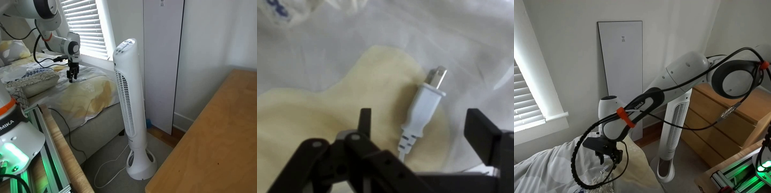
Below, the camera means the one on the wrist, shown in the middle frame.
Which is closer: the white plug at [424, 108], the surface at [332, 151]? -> surface at [332, 151]
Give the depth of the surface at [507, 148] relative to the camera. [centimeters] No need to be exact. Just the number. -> 11
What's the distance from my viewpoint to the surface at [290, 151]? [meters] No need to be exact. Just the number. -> 0.19
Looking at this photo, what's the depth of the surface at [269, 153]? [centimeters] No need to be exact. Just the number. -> 19
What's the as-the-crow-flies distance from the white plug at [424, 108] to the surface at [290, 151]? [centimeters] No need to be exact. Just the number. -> 11
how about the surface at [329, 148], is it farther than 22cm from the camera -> No
